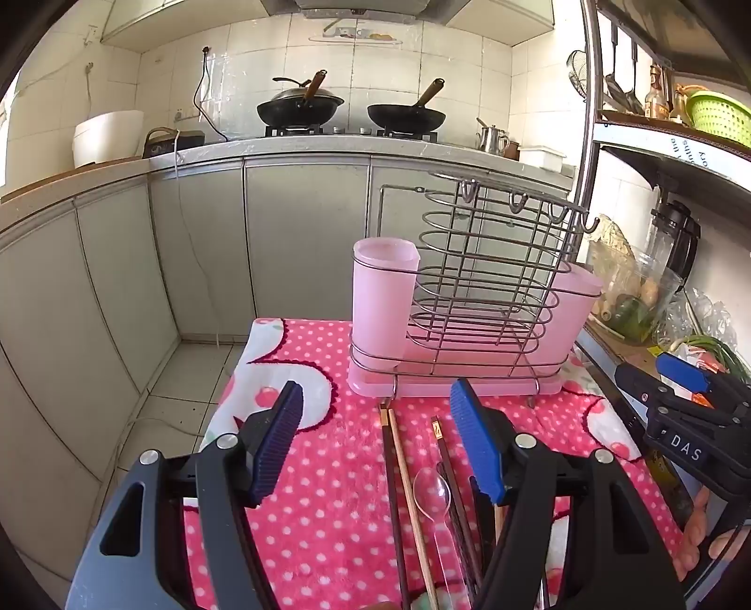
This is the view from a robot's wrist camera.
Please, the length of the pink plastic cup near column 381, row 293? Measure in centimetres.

13.6 cm

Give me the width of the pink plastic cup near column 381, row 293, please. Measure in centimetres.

5.4 cm

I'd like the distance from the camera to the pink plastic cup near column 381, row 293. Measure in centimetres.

25.1 cm

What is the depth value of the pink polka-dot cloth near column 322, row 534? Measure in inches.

6.9 in

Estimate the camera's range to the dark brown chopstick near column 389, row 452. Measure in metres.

0.252 m

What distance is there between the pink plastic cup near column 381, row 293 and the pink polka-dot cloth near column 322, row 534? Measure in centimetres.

21.3 cm

